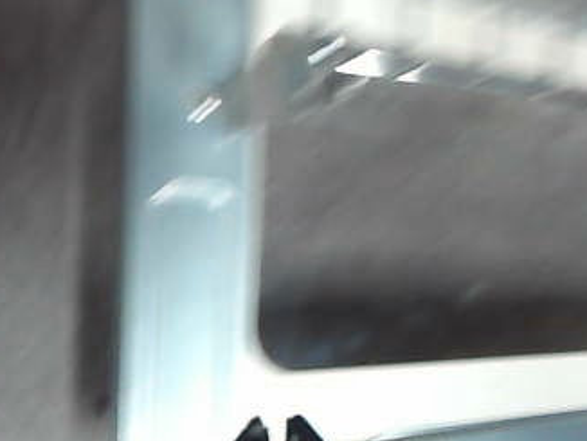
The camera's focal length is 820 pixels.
> Hey, which is nearer the camera, pixel (485,204) or pixel (200,15)?
Pixel (200,15)
> Compared to pixel (119,69), how much farther from the lens is pixel (510,126)?
~8.7 cm
> Work out whether pixel (65,377) or pixel (152,402) is the more distant one.
Pixel (65,377)
> please estimate depth for pixel (225,71)
~19.5 cm
